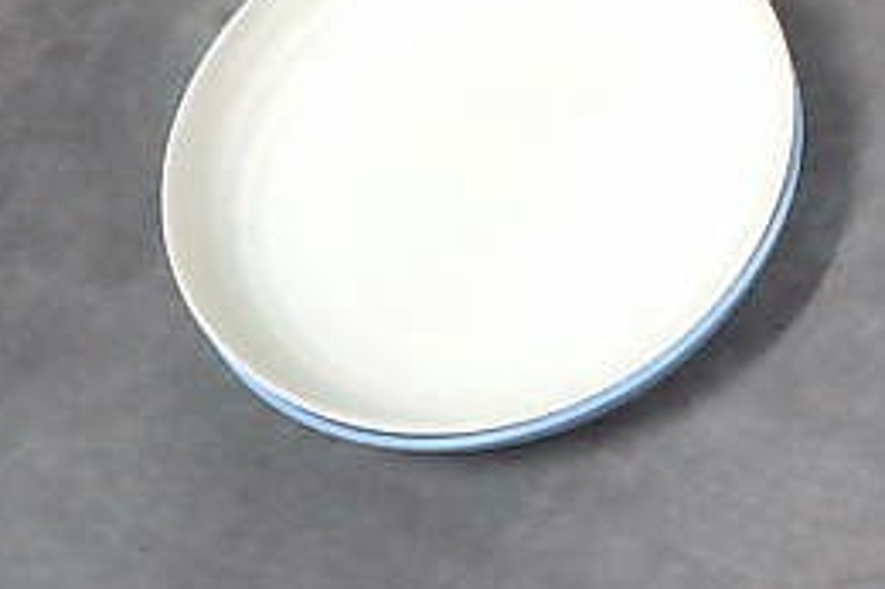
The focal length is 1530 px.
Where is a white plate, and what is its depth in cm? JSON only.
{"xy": [481, 165], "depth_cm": 49.9}
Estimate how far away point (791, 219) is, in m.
0.475
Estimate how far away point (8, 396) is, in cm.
51.3
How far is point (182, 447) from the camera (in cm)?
48.8
